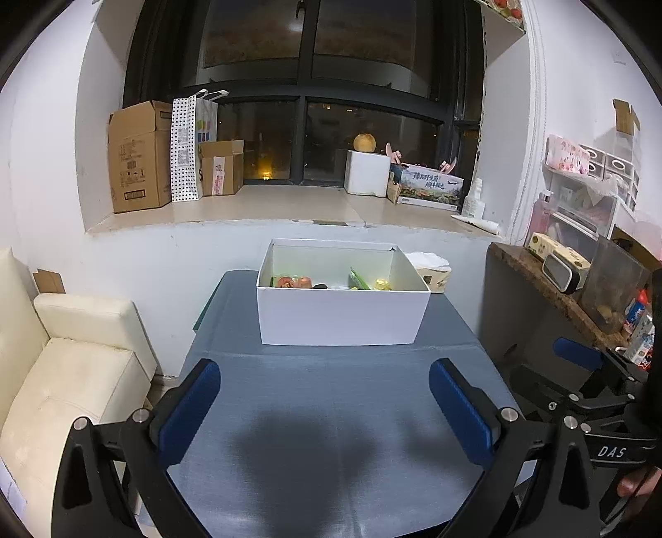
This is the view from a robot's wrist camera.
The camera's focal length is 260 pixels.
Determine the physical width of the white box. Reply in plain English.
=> The white box is approximately 27.9 cm in width.
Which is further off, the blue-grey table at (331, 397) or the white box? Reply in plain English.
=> From the camera's viewpoint, the farther of the blue-grey table and the white box is the white box.
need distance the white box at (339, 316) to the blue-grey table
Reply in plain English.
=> The distance of the white box from the blue-grey table is about 13.0 cm.
